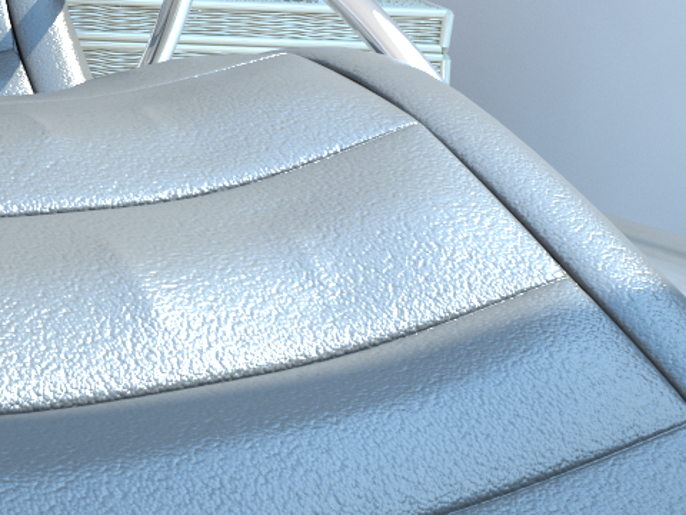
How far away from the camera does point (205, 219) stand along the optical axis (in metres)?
0.77

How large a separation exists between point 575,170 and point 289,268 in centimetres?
232

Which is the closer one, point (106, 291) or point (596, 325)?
point (106, 291)

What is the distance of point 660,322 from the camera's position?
75 centimetres

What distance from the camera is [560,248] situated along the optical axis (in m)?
0.80

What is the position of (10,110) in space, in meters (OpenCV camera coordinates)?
(-0.23, -0.10, 0.85)

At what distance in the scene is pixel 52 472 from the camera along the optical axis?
55 cm

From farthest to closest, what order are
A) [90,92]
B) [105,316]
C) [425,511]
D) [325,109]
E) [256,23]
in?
1. [256,23]
2. [90,92]
3. [325,109]
4. [105,316]
5. [425,511]

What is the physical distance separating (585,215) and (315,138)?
190 mm

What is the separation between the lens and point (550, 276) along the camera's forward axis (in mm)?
780

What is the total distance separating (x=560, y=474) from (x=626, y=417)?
58mm

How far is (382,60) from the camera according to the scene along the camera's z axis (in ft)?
3.32

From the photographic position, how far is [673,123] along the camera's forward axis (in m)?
2.71

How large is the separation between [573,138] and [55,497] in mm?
2543

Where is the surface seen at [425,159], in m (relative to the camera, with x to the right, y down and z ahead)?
(0.06, -0.07, 0.86)

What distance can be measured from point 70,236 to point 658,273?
0.36 m

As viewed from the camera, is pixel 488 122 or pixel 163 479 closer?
pixel 163 479

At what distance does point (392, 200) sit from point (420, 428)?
0.66 ft

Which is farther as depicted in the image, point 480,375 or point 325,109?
point 325,109

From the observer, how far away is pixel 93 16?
2.32 meters

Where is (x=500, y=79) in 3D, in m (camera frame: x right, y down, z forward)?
(0.40, -0.45, 3.16)

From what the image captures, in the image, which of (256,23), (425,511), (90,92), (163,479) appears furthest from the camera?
(256,23)

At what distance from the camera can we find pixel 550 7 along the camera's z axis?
2.98 meters
